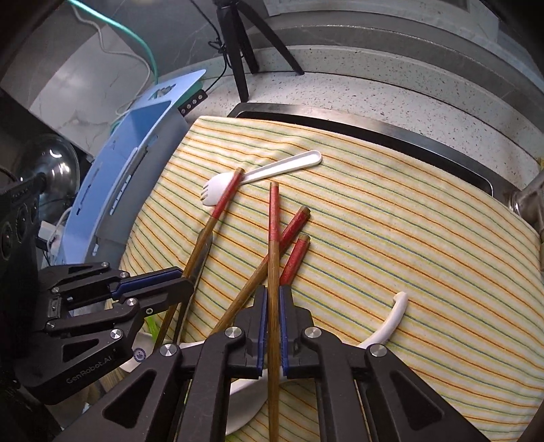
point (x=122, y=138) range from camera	28.6 cm
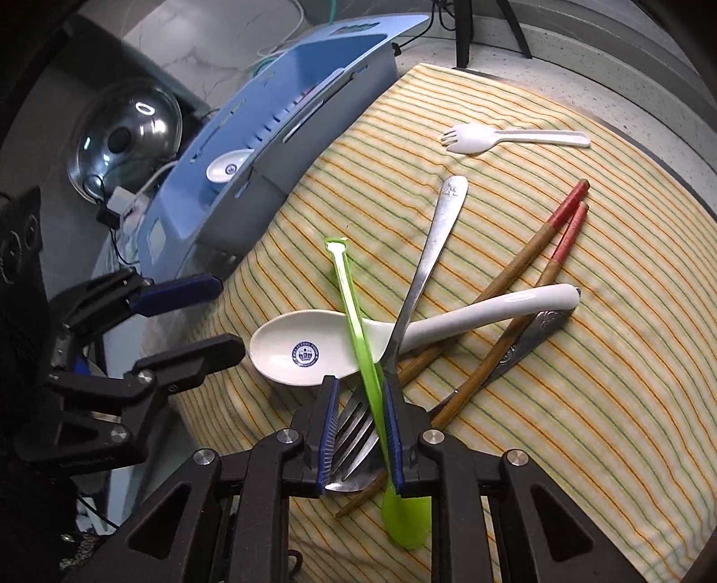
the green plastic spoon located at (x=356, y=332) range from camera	13.7 cm
